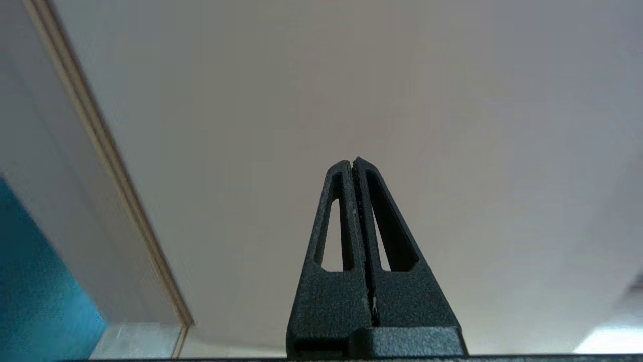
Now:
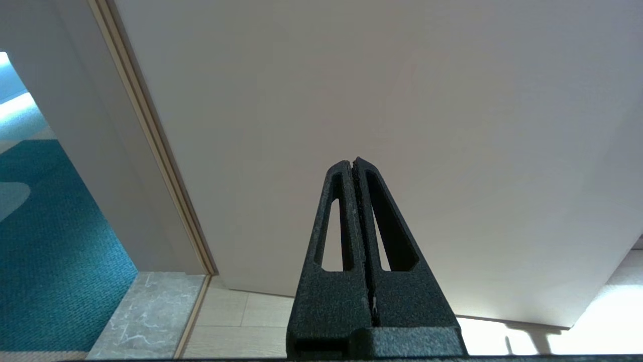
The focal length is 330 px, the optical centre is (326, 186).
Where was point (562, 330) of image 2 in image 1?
out of view
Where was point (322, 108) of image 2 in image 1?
[302, 180]
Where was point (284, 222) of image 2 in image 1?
[264, 282]
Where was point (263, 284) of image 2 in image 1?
[244, 337]
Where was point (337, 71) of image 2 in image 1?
[318, 147]
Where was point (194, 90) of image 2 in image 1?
[166, 159]
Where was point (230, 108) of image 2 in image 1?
[206, 177]
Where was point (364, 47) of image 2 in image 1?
[346, 126]
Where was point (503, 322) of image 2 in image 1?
out of view
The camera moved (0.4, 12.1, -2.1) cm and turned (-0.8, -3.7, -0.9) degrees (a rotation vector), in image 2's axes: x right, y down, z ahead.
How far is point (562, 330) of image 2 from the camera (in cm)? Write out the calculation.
Match in image 1: out of view, so can't triangulate
Estimated depth ≈ 84.5 cm
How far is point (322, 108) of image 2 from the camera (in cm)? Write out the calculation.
Match in image 1: (302, 180)
Lens distortion: small
With the camera's turn undone = (302, 180) rotated by (0.8, 3.7, 0.9) degrees = (323, 175)
Disparity in y = 175 - 108 = 67 px
Pixels from centre = 175 - 186 = -11 px
Depth = (focal length · move down - pixels from centre · move ahead) / disparity = (330 · 12.1 - (-11) · (-2.1)) / 67 = (3993 - 23.1) / 67 = 3969.9 / 67 = 59.3 cm
